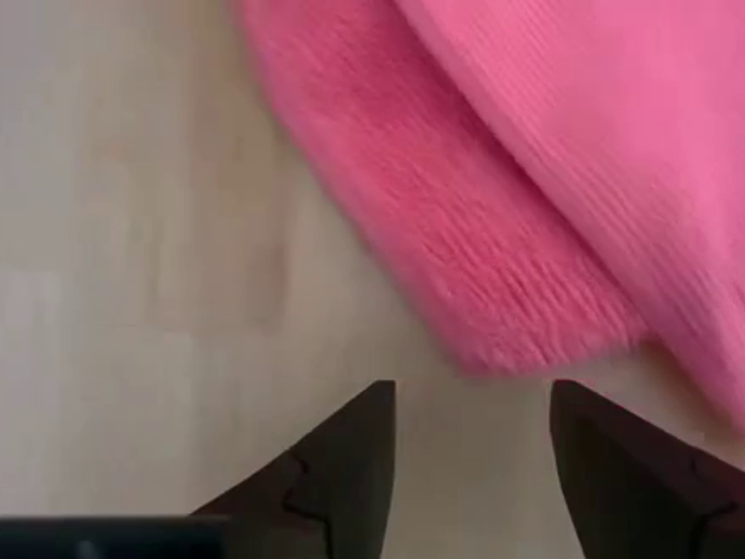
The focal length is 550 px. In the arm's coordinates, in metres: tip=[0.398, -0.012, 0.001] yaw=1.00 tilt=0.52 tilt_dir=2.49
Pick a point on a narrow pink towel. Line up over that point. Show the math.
Narrow pink towel: at (504, 279)
Spot straight below the gripper: (482, 399)
Error right in the image ≈ 0.004 m
Error up in the image ≈ 0.025 m
Image right, in the arm's axes = (cos(yaw), sin(yaw)) = (cos(1.00), sin(1.00)) = (0.540, 0.841)
Image up, in the arm's axes = (-sin(yaw), cos(yaw)) = (-0.841, 0.540)
Move = error right × image right + error up × image up = 0.004 × (0.540, 0.841) + 0.025 × (-0.841, 0.540) = (-0.019, 0.017) m
Target = tip + move = (0.398, -0.012) + (-0.019, 0.017) = (0.379, 0.005) m
Distance to move = √((-0.019)² + 0.017²) = 0.025 m
Lined up to begin with (within 0.02 m)? 0.025 ≥ 0.02, so no
